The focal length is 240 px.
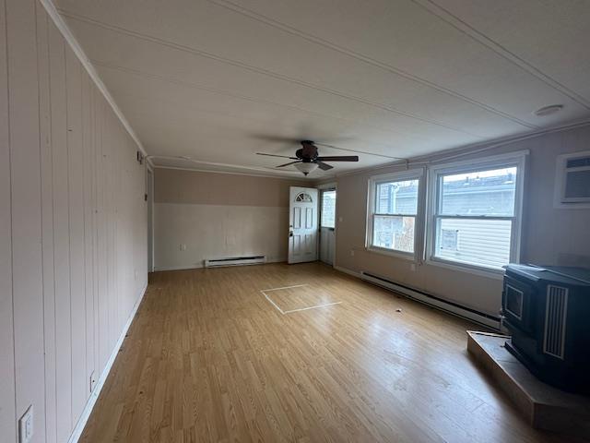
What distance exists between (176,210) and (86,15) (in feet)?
15.1

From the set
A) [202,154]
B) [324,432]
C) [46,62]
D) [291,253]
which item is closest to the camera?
[46,62]

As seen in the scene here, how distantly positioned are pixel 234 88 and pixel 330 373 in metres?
2.47

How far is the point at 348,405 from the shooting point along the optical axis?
1.72m

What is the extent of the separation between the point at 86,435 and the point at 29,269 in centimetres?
120

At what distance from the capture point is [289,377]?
6.57ft

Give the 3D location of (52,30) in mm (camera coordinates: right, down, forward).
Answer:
(-1164, -912, 1137)

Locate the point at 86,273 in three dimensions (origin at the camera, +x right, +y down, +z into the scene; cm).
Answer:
(-138, 35, 157)

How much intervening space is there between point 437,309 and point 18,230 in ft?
14.1

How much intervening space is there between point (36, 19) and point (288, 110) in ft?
5.17

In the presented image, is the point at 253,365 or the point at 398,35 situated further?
the point at 253,365

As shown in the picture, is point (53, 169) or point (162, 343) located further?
point (162, 343)

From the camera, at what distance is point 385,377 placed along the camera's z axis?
2020 mm

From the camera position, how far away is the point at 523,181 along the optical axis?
2.69 metres

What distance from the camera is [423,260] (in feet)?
12.5

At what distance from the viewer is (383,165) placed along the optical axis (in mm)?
4535

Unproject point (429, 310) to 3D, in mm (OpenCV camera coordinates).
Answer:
(1957, 1298, 3461)

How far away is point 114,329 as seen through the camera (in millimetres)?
2225

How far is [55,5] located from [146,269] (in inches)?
150

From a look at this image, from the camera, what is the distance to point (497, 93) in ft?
5.92

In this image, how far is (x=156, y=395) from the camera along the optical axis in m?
1.76

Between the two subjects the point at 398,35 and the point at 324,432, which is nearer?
the point at 398,35

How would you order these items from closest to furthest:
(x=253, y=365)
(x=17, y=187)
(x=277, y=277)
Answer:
(x=17, y=187), (x=253, y=365), (x=277, y=277)
